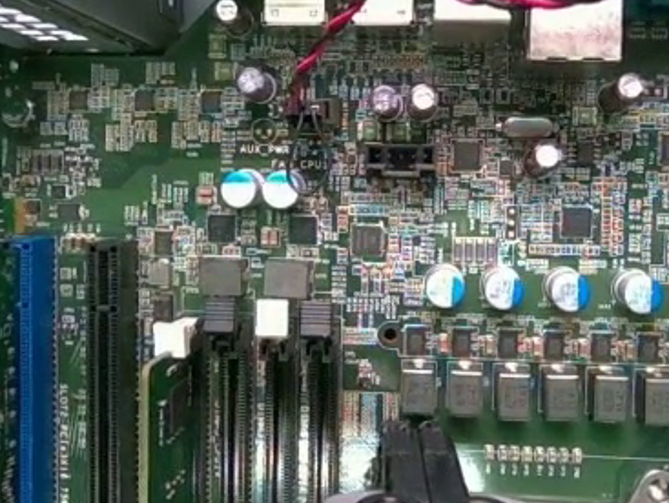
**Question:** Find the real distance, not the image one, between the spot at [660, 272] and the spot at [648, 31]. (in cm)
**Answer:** The 3D distance between the spot at [660, 272] and the spot at [648, 31] comes to 5.2cm.

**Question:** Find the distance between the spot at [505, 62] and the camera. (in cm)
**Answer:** In camera coordinates, the spot at [505, 62] has a depth of 15.4cm.

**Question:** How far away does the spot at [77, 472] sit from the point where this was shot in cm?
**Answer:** Judging by eye, the spot at [77, 472] is 17.7cm from the camera.

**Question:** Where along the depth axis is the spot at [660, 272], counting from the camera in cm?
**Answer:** The camera sees the spot at [660, 272] at a depth of 15.5cm.

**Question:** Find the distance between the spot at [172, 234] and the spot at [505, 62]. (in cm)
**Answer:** Straight-line distance, the spot at [172, 234] to the spot at [505, 62]: 8.4cm.

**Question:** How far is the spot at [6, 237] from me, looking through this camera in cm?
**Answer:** The distance from the camera to the spot at [6, 237] is 15.7cm.

